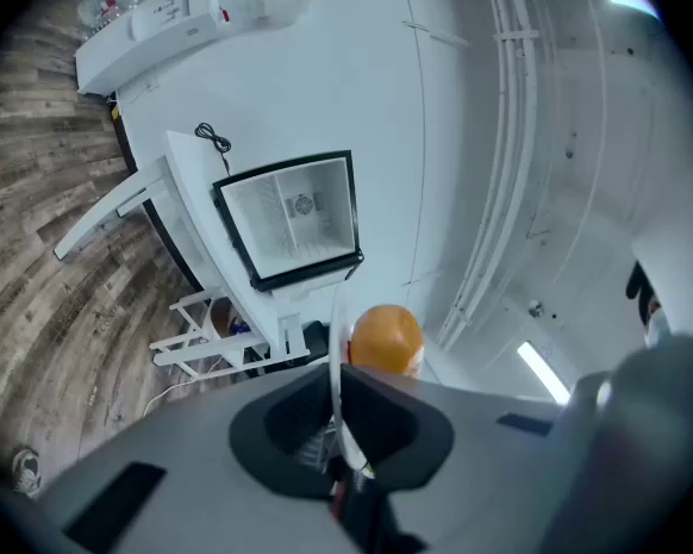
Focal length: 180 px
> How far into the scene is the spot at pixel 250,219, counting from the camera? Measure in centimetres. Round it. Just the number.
71
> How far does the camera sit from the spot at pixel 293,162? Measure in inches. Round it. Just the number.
19
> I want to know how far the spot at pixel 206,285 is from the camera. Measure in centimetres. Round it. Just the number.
122
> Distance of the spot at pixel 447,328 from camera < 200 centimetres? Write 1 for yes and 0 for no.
0
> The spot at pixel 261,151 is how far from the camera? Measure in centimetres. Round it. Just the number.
87
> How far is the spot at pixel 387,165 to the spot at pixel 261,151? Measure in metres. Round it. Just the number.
0.86
